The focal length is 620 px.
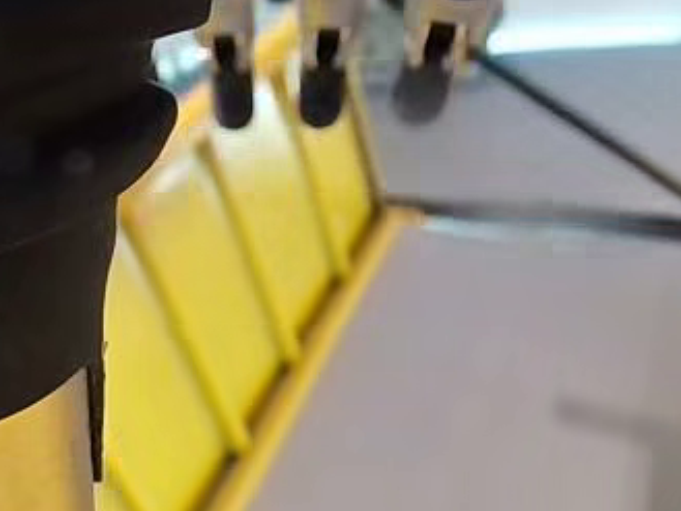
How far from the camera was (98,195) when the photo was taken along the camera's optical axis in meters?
0.060

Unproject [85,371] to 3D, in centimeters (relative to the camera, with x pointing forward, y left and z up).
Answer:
(7.3, 3.0, -1.4)

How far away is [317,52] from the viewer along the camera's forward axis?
162 mm

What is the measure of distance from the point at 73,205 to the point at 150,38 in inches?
0.81

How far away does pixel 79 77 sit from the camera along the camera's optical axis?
0.187 ft

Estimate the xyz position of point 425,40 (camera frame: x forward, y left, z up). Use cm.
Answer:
(15.0, -2.0, 5.2)

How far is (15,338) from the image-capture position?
0.206 feet

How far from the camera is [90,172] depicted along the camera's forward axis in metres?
0.059

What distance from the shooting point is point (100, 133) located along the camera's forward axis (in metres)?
0.060

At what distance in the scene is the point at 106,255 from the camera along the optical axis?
0.072m

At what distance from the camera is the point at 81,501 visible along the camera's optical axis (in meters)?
0.082

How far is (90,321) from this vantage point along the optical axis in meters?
0.071

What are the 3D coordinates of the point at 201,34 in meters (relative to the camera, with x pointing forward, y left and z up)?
(0.149, 0.034, 0.055)
